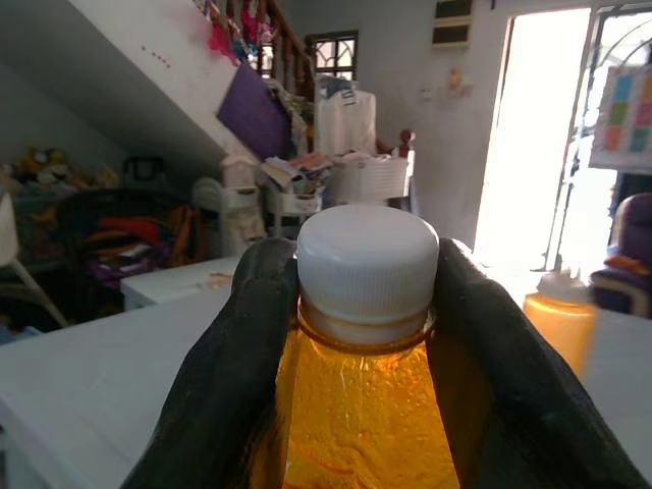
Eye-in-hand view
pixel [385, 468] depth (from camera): 9.2cm
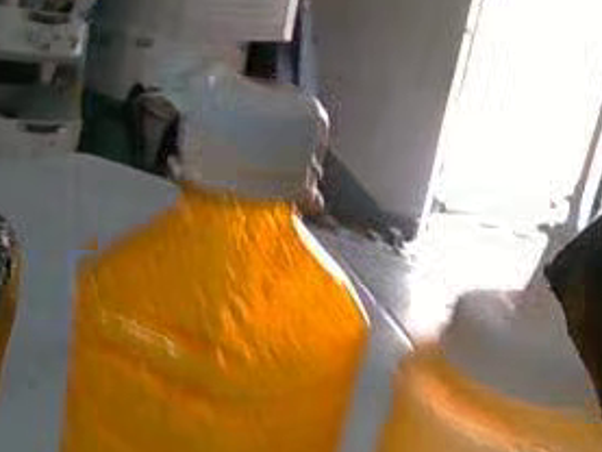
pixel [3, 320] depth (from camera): 9.2cm
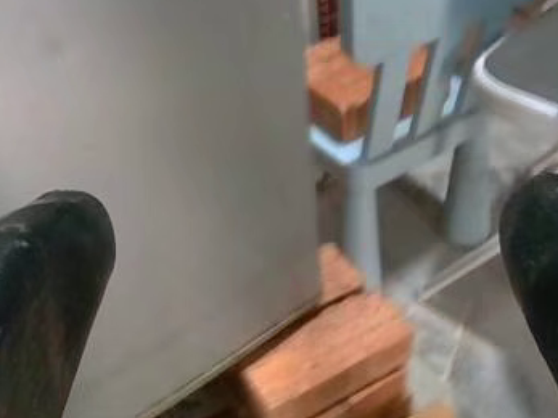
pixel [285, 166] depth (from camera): 67.5cm
